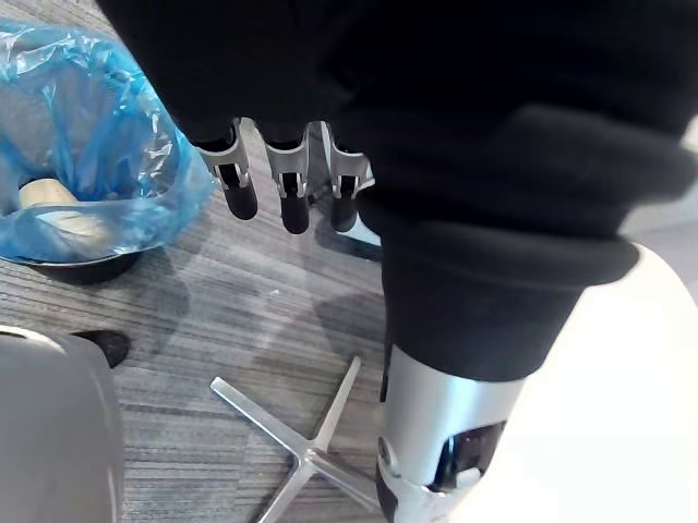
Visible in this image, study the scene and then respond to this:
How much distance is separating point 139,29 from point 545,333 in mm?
96

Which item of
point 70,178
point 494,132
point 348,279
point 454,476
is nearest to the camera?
point 494,132

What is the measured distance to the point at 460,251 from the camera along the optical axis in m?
0.060

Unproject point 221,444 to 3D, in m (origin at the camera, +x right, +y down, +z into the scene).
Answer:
(-0.245, 0.311, 0.599)

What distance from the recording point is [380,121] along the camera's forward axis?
0.061 m

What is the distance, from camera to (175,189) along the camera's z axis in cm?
37.4

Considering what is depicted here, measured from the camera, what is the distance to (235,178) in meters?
0.151

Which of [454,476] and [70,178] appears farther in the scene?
[70,178]

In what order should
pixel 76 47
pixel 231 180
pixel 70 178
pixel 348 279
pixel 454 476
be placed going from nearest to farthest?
pixel 454 476 < pixel 231 180 < pixel 76 47 < pixel 70 178 < pixel 348 279

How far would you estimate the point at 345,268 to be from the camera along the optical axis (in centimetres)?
79.8

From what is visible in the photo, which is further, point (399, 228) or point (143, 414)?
point (143, 414)

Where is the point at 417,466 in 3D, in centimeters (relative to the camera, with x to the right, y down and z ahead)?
(1.4, 4.5, 7.6)

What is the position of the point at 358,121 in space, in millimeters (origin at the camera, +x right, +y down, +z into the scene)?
(0, -29, 64)

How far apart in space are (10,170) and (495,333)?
0.679 metres

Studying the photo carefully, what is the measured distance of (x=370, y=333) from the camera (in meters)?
0.808

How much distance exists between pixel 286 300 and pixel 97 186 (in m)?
0.375

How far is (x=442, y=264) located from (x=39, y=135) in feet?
2.109

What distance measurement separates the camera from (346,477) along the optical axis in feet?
2.034

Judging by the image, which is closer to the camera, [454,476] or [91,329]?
[454,476]

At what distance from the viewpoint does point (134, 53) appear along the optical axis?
6.7cm

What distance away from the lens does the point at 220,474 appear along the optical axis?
0.590 metres

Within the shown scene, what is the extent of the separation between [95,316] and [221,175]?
1.796 feet
